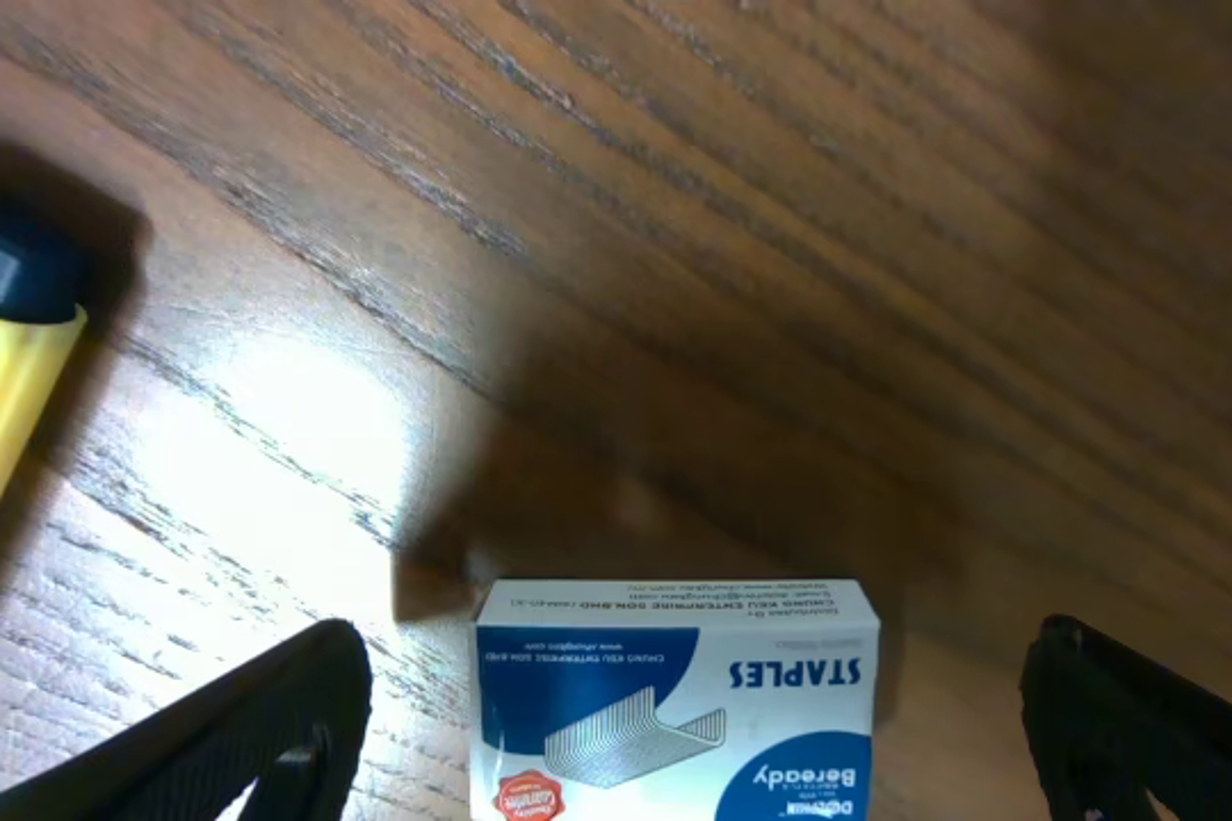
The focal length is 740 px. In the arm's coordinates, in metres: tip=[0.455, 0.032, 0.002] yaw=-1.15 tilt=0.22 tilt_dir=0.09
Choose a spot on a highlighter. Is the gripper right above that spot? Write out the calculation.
Highlighter: pixel (21, 258)
Going straight down, the gripper lands at: (685, 679)
Gap right in the image ≈ -0.073 m
Gap up in the image ≈ 0.054 m
Image right, in the arm's axes = (cos(yaw), sin(yaw)) = (cos(-1.15), sin(-1.15)) = (0.408, -0.913)
Image up, in the arm's axes = (-sin(yaw), cos(yaw)) = (0.913, 0.408)
Move = gap right · image right + gap up · image up = -0.073 · (0.408, -0.913) + 0.054 · (0.913, 0.408) = (0.020, 0.089) m
Target = tip + move = (0.455, 0.032) + (0.020, 0.089) = (0.475, 0.121) m
Length of the move = √(0.020² + 0.089²) = 0.091 m
Lined up (within 0.02 m)? 0.091 ≥ 0.02, so no
